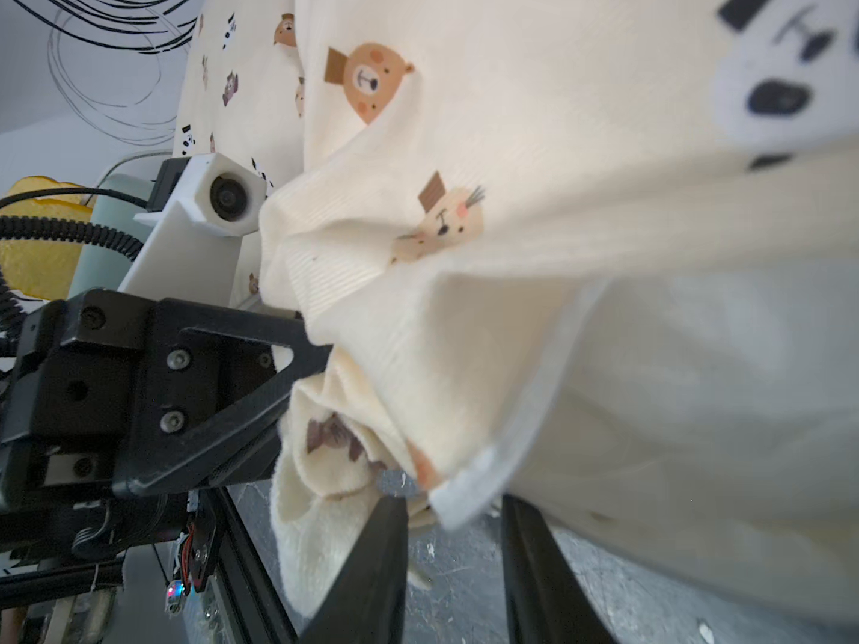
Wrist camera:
| the fabric near (611, 149) sideways distance from gripper | 2.8cm to the right |
| wrist image vertical delta from the gripper's centerline to the fabric near (611, 149) | 7.5cm up |
| remaining end effector advance to the fabric near (611, 149) | 1.5cm |
